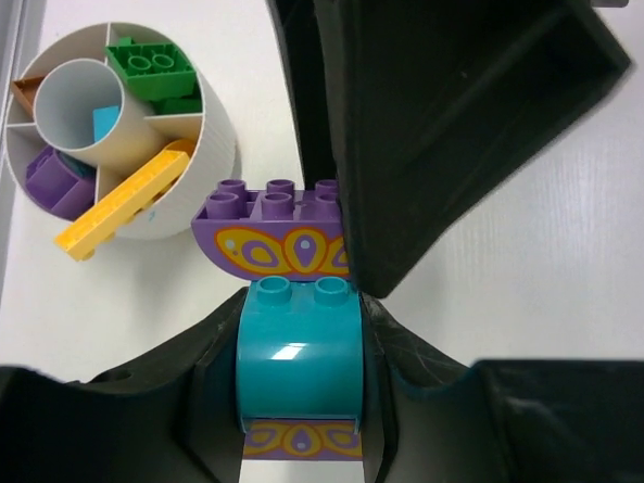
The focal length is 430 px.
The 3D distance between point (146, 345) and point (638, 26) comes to 49.6 cm.
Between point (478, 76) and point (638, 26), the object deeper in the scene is point (638, 26).
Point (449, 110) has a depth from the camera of 8.8 cm.
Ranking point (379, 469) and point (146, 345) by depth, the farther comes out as point (146, 345).
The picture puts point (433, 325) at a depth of 33.2 cm.
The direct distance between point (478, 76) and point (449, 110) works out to 0.8 cm.
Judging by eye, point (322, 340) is 10.3 cm from the camera.
